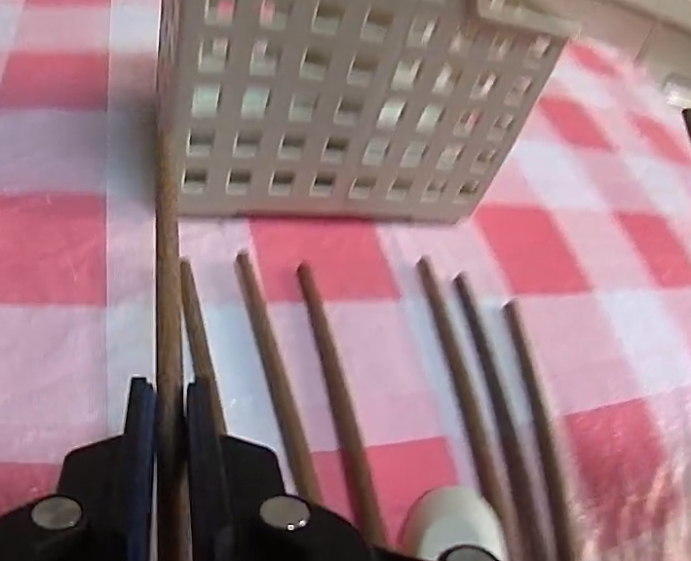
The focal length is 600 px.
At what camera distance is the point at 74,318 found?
0.612 ft

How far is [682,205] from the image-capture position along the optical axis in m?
0.38

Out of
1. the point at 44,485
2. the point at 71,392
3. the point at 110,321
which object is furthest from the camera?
the point at 110,321

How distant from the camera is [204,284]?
0.21 meters

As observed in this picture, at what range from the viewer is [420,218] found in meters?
0.27

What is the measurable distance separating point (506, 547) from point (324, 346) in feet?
0.31

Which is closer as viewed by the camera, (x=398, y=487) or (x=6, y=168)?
(x=398, y=487)

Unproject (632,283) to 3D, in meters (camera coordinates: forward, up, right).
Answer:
(0.298, -0.004, 0.156)

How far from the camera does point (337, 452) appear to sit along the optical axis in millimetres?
188

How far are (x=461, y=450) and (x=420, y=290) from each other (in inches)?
2.72

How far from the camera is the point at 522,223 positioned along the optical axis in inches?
11.73

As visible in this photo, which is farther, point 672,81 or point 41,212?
point 672,81

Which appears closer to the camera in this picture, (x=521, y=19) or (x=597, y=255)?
(x=521, y=19)

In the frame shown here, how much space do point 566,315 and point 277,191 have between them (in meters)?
0.14

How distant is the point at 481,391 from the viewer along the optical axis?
0.731 feet

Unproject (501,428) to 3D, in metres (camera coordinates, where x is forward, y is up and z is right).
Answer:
(0.213, -0.053, 0.059)

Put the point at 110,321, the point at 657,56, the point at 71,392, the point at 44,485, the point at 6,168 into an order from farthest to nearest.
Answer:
the point at 657,56 → the point at 6,168 → the point at 110,321 → the point at 71,392 → the point at 44,485

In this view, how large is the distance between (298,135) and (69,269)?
0.10 meters

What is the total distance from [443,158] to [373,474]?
12.7cm

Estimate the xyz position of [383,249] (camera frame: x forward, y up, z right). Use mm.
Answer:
(253, 13, 16)

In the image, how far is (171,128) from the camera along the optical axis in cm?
19.5

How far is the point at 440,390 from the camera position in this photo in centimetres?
21.6

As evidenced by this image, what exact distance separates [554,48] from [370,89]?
0.243ft
